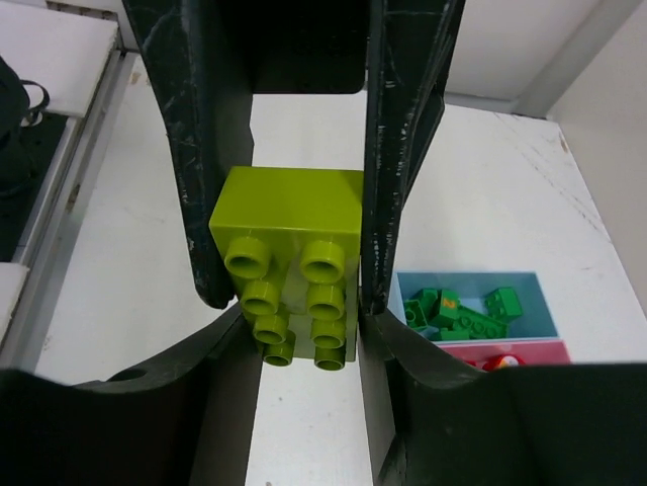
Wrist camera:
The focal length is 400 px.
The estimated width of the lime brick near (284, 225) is 3 cm.
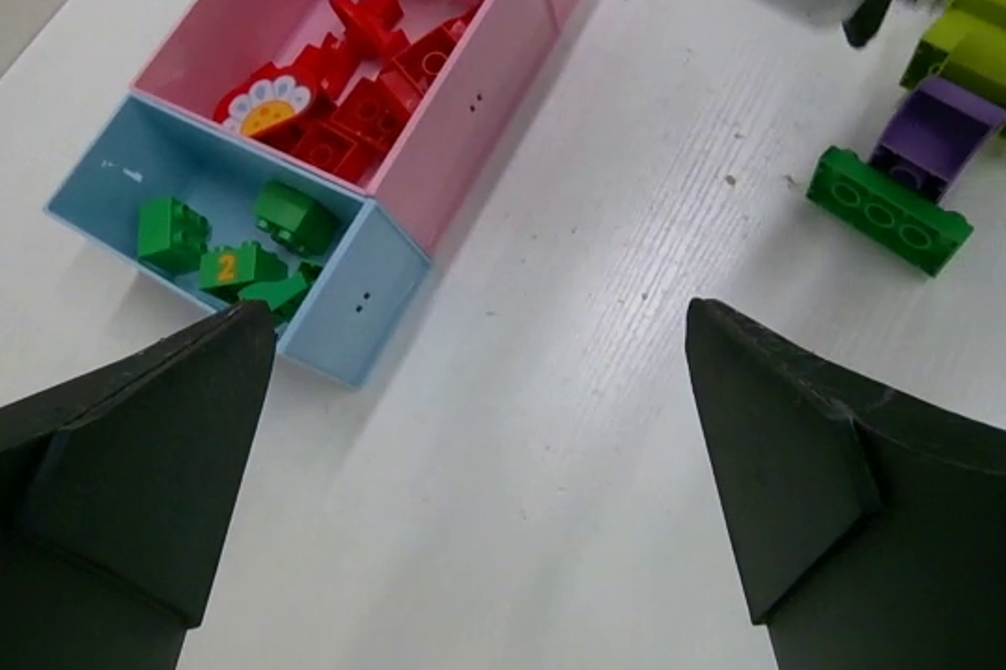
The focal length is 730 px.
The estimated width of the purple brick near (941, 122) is 3 cm.
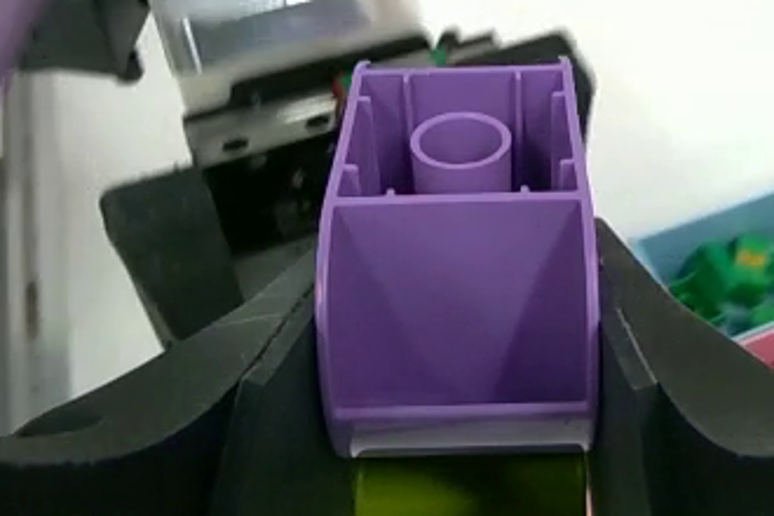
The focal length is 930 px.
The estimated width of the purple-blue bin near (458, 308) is 3 cm.
